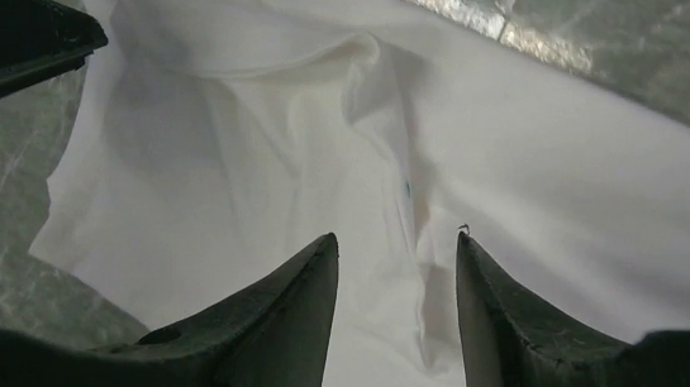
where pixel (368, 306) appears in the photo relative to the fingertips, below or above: below
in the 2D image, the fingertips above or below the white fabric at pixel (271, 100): below
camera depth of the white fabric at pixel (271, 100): 263 mm
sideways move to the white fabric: left: 70 mm
